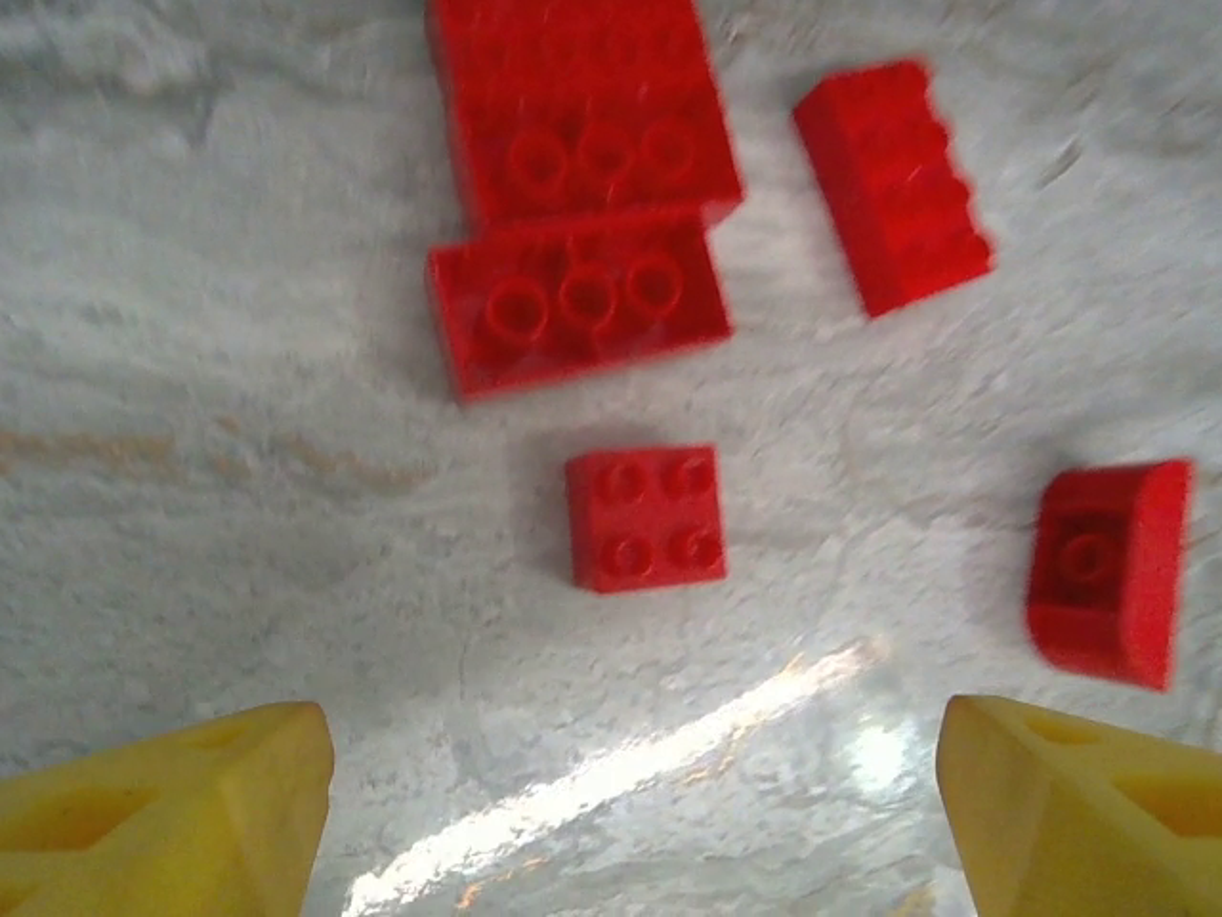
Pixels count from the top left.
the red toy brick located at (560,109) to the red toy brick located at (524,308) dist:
2 in.
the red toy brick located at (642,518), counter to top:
1 in.
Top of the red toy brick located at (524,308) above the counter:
1 in.
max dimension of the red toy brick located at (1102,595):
2 in.
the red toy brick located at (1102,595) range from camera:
8 in.
